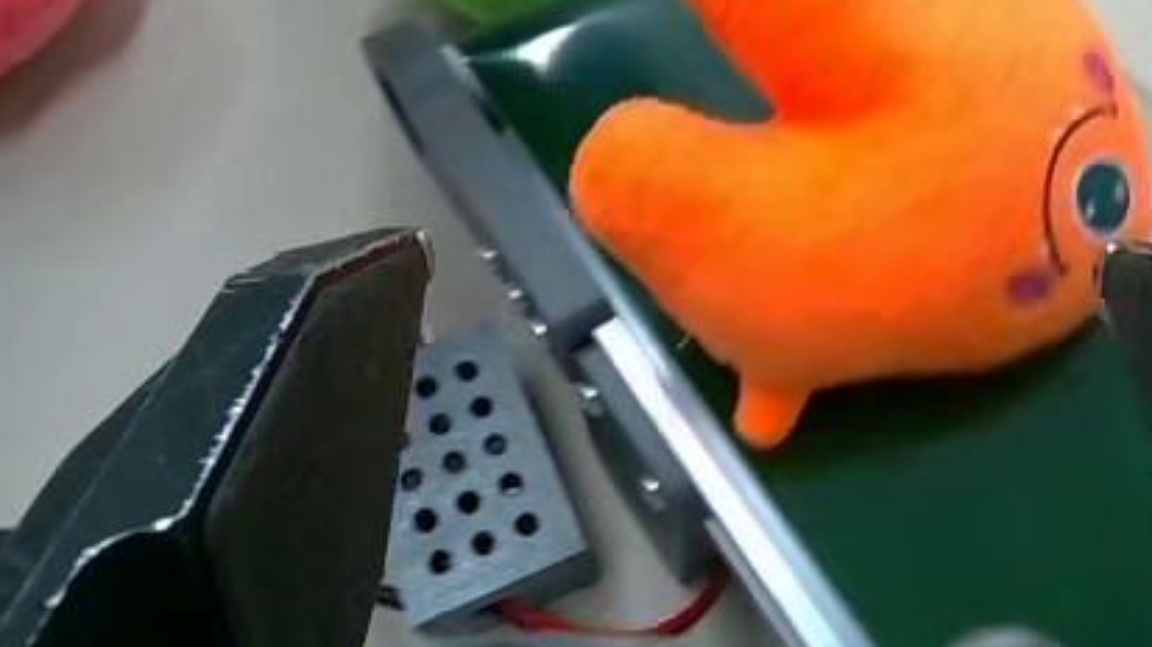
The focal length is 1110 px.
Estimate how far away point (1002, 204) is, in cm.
19.1
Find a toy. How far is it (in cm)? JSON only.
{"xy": [941, 179], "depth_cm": 18.8}
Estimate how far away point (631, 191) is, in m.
0.19
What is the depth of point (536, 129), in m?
0.25
